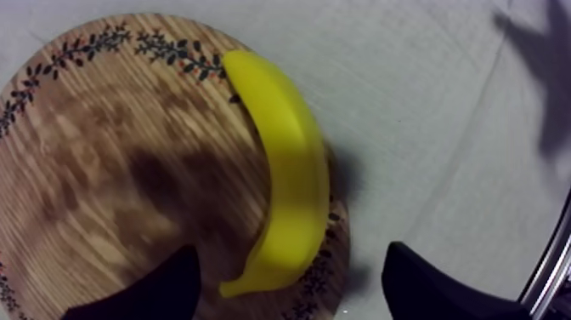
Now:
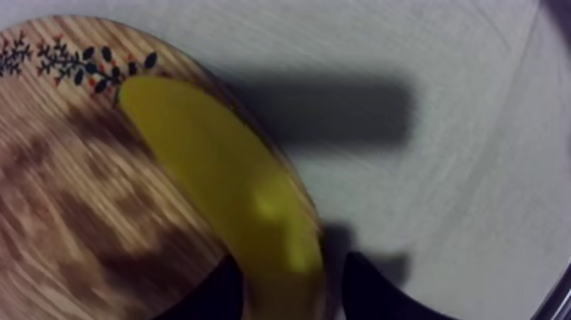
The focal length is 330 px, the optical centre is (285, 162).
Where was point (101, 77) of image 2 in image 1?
[190, 62]
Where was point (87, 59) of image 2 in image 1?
[180, 47]
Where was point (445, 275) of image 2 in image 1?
[435, 243]
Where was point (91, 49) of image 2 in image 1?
[184, 41]
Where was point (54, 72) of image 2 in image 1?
[150, 54]
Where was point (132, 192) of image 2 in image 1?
[198, 150]
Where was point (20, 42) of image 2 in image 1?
[122, 28]
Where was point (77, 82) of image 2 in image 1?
[169, 63]
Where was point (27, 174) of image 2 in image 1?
[104, 132]
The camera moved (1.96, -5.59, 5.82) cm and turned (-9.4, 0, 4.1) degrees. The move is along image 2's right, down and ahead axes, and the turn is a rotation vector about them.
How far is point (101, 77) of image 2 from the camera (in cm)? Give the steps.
Same point in image 1: (190, 62)
Lens distortion: too large to triangulate
Estimated depth ≈ 13.9 cm
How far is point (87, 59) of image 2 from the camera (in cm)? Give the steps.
Same point in image 1: (180, 47)
Lens distortion: too large to triangulate
Estimated depth ≈ 13.6 cm
